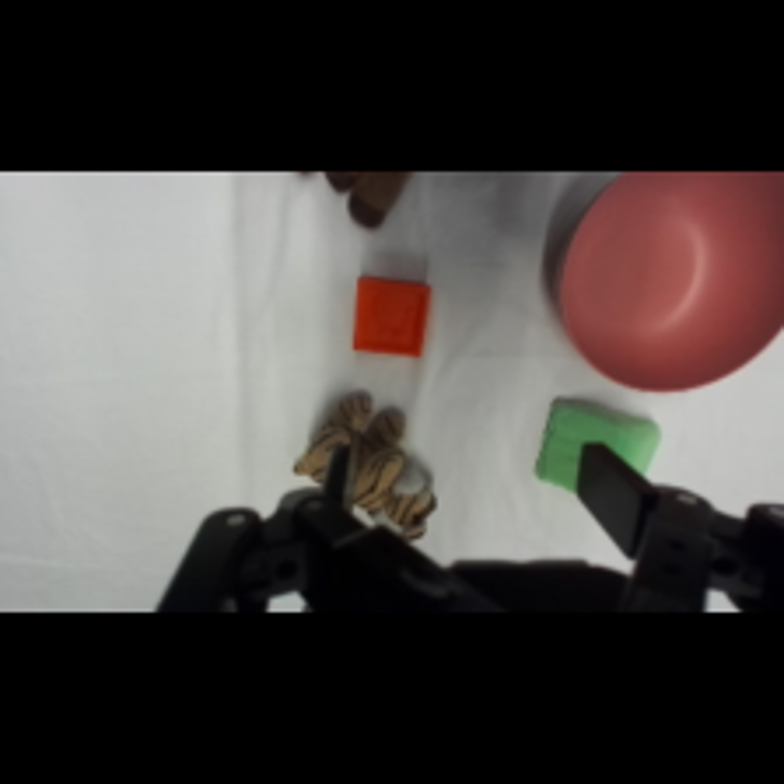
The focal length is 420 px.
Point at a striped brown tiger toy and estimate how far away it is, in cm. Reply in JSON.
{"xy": [386, 484], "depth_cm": 36.6}
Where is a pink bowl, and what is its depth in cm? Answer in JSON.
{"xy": [673, 281], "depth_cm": 36.4}
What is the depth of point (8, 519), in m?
0.454
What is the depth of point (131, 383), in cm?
40.5
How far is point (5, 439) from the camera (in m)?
0.426
